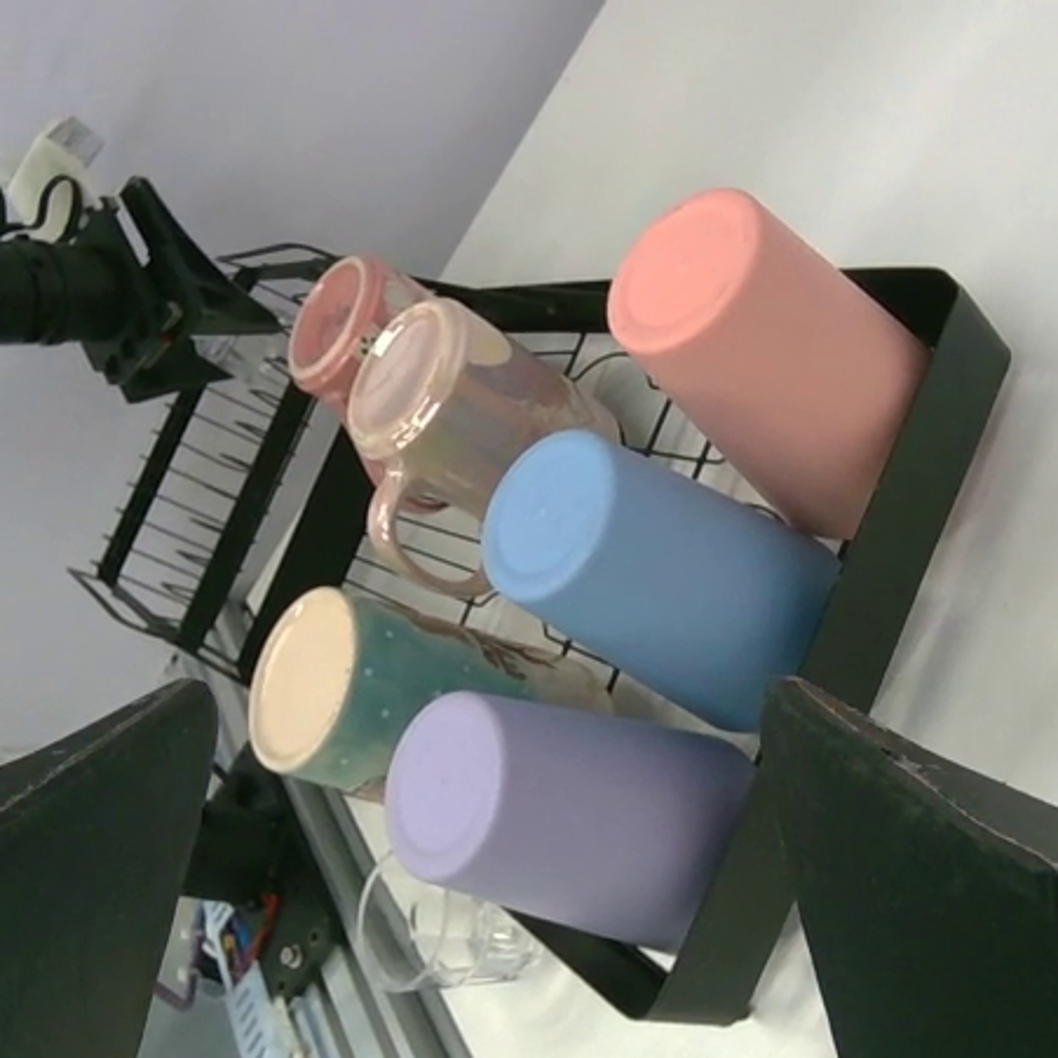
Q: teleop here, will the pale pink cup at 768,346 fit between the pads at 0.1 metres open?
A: Yes
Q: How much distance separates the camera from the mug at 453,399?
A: 0.410 metres
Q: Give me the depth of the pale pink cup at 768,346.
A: 0.286 metres
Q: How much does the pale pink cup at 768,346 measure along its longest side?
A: 0.114 metres
